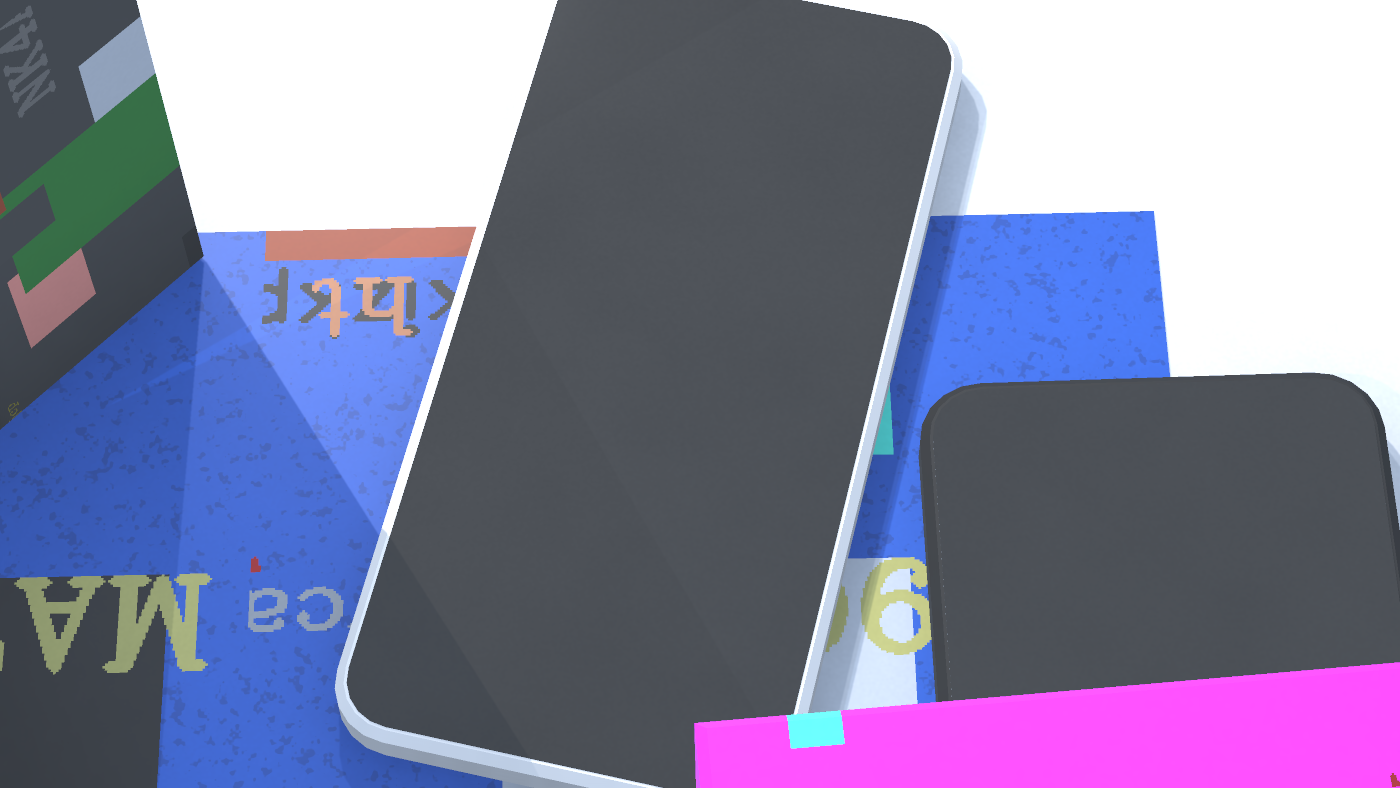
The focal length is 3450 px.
The surface at 1178,728 sits 235 mm from the camera.
The vector from the surface at 711,593 to the surface at 1178,728 has a length of 307 mm.
Going straight from the surface at 957,607 to the surface at 1136,377 covers 56 mm.
Along the camera's viewing axis, the surface at 275,93 is 597 mm out.
In this image, the depth of the surface at 1136,377 is roughly 568 mm.
The 3D distance between the surface at 275,93 and the surface at 1371,543 comes to 202 mm.
